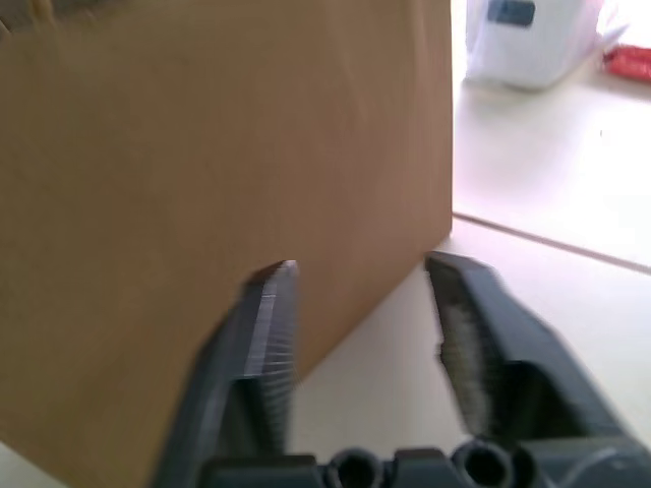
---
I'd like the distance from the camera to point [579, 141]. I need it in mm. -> Roughly 284 millimetres.
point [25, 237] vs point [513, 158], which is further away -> Point [513, 158] is the farther one.
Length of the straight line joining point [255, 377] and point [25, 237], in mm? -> Approximately 59 millimetres.
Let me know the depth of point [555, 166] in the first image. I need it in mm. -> The depth is 264 millimetres.
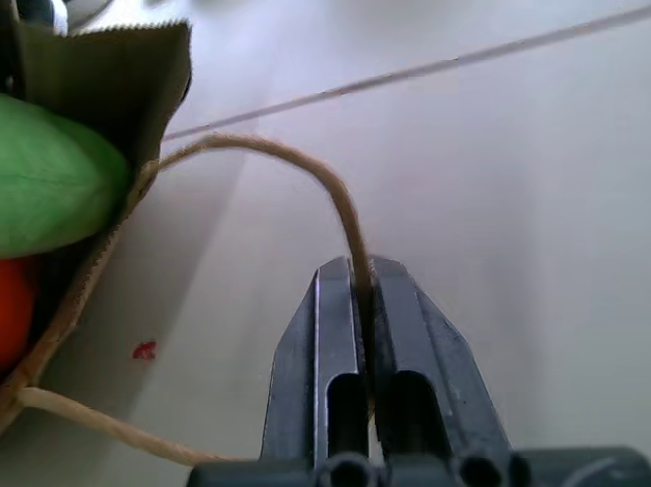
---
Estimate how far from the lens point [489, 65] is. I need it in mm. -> About 161 millimetres from the camera.
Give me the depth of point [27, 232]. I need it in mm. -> About 122 millimetres from the camera.
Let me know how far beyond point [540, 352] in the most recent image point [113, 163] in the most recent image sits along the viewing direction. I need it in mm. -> Roughly 33 millimetres.
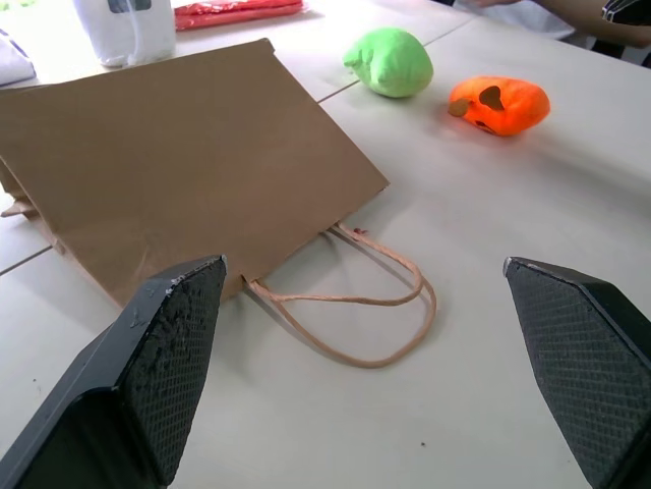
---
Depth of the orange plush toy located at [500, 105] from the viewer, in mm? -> It's 367 millimetres away.
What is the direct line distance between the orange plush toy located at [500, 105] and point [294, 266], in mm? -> Best guess: 256 millimetres.
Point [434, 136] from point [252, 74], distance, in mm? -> roughly 182 millimetres
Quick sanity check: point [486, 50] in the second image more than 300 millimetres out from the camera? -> No
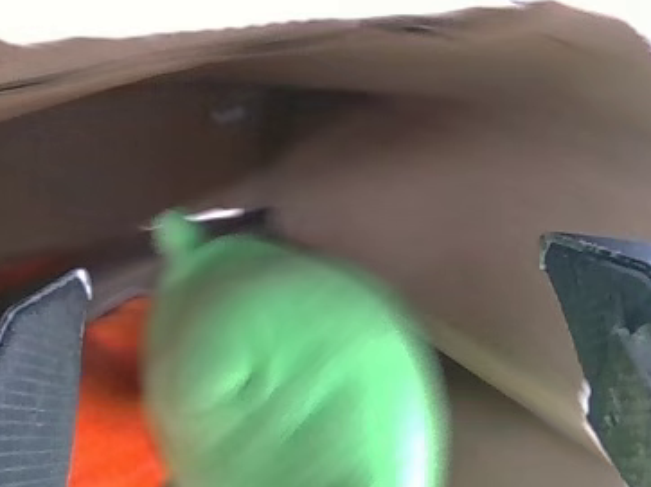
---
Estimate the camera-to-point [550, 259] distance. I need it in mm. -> Roughly 113 millimetres from the viewpoint.
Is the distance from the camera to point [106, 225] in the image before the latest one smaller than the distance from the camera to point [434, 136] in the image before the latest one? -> Yes
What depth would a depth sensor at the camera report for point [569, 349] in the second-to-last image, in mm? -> Estimated at 76 millimetres.
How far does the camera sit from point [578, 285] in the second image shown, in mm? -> Roughly 113 millimetres from the viewpoint.
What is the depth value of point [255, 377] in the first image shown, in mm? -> About 64 millimetres from the camera.
